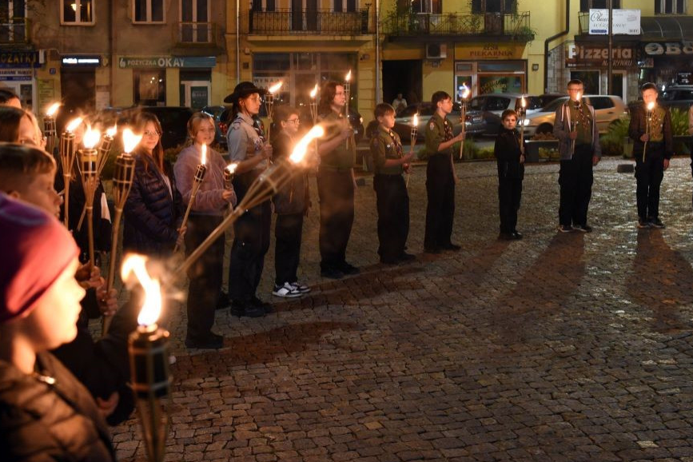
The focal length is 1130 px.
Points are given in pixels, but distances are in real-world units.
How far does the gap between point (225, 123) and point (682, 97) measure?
31635mm

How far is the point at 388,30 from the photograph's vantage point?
4581cm

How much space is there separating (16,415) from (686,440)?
463 cm

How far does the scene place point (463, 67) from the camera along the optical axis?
4697 cm

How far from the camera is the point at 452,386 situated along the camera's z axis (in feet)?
23.5

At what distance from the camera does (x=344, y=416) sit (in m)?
6.56

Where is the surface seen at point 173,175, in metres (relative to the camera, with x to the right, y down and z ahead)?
(-1.33, -0.43, 8.70)

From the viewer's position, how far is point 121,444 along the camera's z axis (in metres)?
6.14

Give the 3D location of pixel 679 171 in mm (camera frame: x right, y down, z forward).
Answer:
(6578, -1178, 22257)

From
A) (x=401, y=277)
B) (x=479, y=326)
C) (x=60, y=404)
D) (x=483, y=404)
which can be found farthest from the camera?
(x=401, y=277)

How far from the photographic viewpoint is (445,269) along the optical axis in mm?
11767

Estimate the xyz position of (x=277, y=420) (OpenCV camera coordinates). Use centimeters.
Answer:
(-39, 109, 649)

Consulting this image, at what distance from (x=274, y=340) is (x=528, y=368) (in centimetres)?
206

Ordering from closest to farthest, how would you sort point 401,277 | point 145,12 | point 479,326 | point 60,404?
1. point 60,404
2. point 479,326
3. point 401,277
4. point 145,12

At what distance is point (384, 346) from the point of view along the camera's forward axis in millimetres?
8343

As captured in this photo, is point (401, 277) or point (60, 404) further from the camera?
point (401, 277)

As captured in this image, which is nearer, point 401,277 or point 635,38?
point 401,277

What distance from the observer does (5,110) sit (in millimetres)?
4762

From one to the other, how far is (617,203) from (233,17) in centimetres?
3042

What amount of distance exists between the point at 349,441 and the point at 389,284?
493 centimetres

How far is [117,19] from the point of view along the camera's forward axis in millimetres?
45179

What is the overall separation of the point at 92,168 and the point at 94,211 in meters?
2.42
